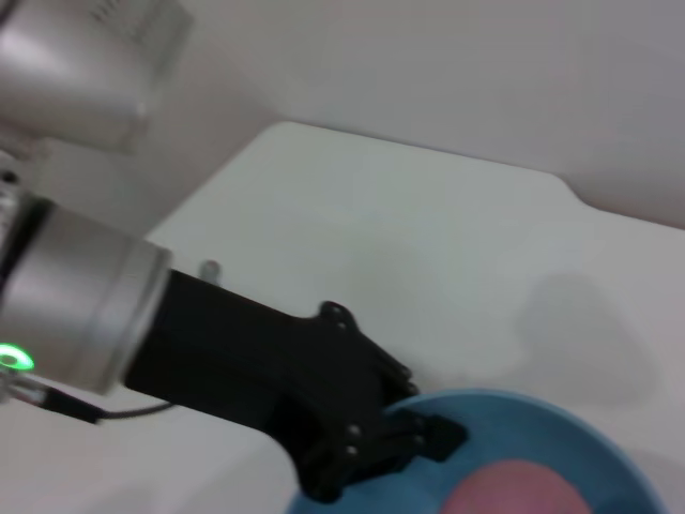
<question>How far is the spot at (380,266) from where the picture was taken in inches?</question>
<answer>approximately 20.4 in</answer>
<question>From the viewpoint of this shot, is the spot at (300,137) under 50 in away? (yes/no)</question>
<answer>yes</answer>
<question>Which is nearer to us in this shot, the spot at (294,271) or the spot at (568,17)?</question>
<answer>the spot at (568,17)</answer>
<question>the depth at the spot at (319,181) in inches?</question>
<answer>approximately 24.9 in</answer>
